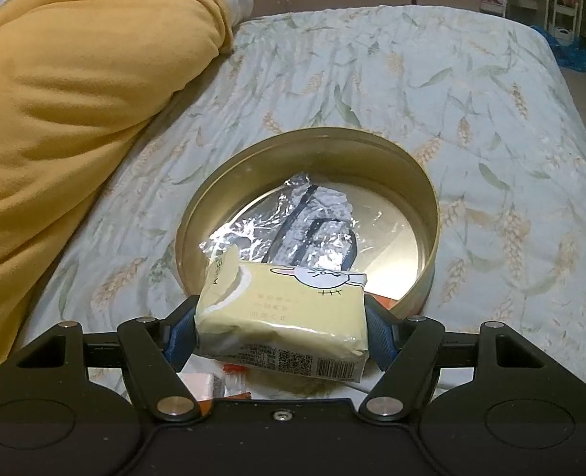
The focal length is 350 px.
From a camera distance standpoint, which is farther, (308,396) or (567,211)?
(567,211)

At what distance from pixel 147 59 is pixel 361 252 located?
475 millimetres

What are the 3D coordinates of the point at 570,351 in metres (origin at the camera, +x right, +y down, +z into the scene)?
(0.273, 0.117, 0.259)

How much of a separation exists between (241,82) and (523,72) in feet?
1.91

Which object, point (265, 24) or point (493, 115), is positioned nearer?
point (493, 115)

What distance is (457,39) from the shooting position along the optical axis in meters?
0.62

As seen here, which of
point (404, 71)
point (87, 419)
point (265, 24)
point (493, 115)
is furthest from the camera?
point (265, 24)

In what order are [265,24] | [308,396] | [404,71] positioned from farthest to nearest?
1. [265,24]
2. [404,71]
3. [308,396]

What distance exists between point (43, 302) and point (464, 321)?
521mm

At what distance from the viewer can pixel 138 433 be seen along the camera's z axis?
0.160 feet

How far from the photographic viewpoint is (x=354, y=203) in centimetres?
43.0

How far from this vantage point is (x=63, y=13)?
430 millimetres

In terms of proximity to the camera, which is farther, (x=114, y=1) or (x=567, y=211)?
(x=114, y=1)

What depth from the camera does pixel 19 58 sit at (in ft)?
1.14

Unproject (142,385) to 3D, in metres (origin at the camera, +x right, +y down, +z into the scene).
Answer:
(-0.030, 0.030, 0.062)

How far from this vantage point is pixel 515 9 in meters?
1.63

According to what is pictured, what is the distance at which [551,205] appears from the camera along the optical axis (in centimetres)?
35.1

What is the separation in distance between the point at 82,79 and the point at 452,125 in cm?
55.9

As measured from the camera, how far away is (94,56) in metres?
0.44

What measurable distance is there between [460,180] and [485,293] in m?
0.16

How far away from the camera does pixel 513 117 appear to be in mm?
458

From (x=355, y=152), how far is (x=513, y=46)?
0.55 m

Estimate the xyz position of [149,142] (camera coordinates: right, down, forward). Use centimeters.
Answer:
(-26.8, -17.7, 61.2)
